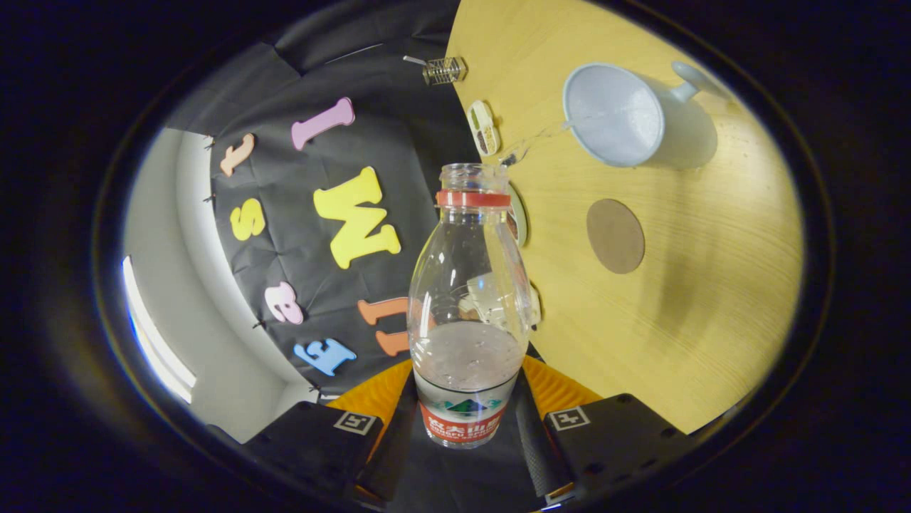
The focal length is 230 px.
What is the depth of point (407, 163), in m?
0.67
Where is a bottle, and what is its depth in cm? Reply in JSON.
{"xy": [470, 294], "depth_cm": 8.7}
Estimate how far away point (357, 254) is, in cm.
77.8
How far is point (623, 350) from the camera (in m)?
0.29
